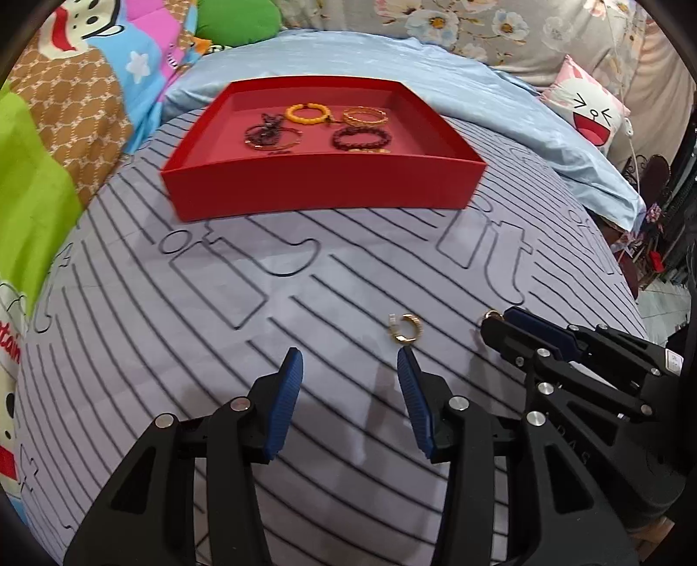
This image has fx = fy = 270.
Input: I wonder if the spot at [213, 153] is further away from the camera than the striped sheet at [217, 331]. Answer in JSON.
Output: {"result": true}
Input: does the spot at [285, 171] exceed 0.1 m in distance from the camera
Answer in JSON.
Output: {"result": true}
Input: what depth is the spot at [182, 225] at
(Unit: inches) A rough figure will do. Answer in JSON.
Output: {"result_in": 7}
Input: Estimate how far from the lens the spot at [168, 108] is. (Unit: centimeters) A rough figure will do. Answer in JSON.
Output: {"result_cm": 31}
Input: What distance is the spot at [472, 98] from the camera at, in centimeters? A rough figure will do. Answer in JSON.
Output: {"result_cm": 38}
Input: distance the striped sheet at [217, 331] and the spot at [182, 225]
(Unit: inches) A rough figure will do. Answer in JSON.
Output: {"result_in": 4}
